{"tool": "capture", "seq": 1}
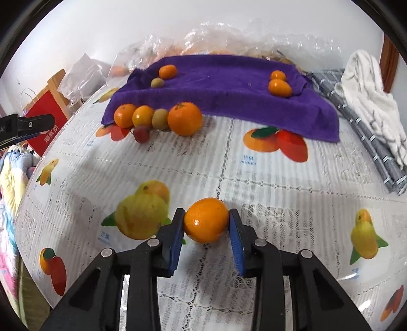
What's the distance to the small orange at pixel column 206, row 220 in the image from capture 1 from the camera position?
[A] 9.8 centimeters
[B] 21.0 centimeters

A

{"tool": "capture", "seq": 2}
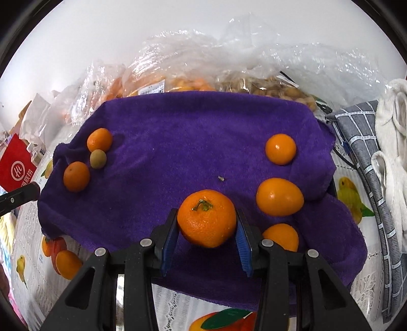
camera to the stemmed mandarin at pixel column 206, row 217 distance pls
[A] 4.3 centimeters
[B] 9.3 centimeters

B

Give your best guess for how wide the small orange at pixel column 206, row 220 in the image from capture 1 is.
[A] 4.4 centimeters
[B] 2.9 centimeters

B

